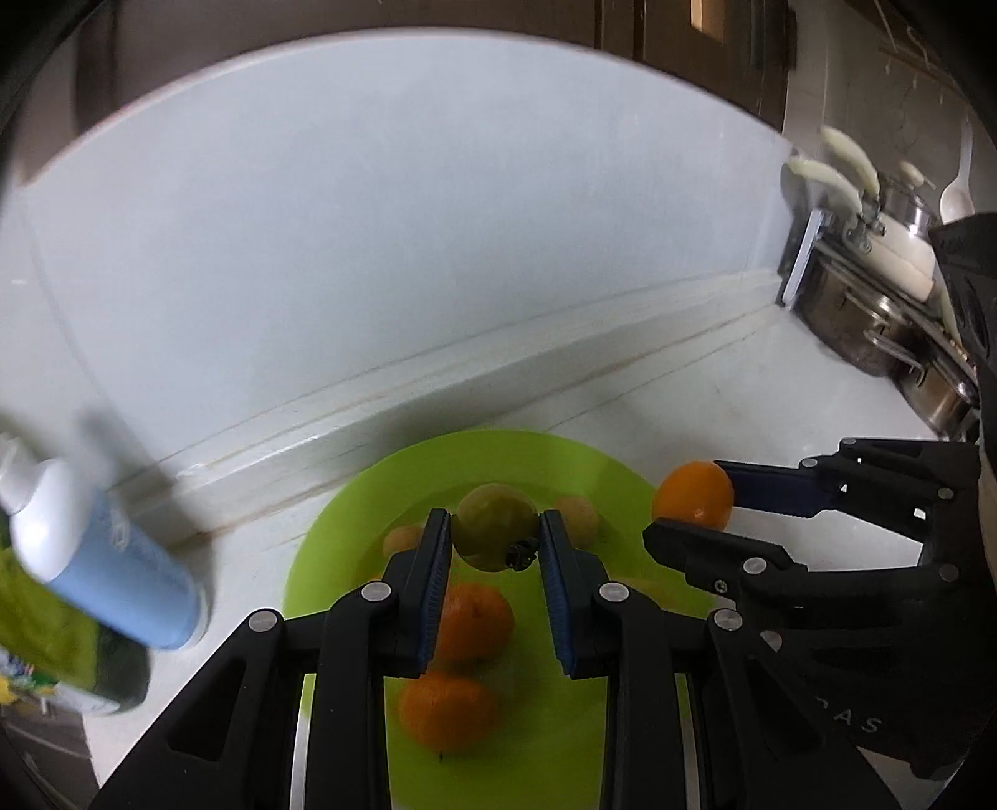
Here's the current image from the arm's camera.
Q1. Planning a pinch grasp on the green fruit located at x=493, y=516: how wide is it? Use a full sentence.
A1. A grasp on the green fruit located at x=493, y=516 requires a jaw opening of about 2.7 centimetres.

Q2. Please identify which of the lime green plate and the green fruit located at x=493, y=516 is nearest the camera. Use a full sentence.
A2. Between the green fruit located at x=493, y=516 and the lime green plate, the nearer to the camera turns out to be the green fruit.

